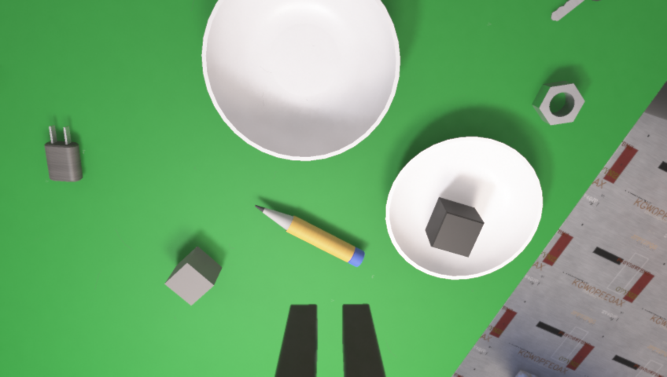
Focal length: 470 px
the bowl located at column 301, row 72 camera depth (centimeters):
39.9
lens-to-nut located at column 569, row 106 distance (centimeters):
40.0
range to the marker located at column 316, row 236 (centimeters):
44.1
more remote of the spot at column 338, row 300 and the charger located at column 63, row 158:
spot at column 338, row 300
range the block located at column 454, row 227 to the bowl located at column 301, row 72 (centimeters):
18.6
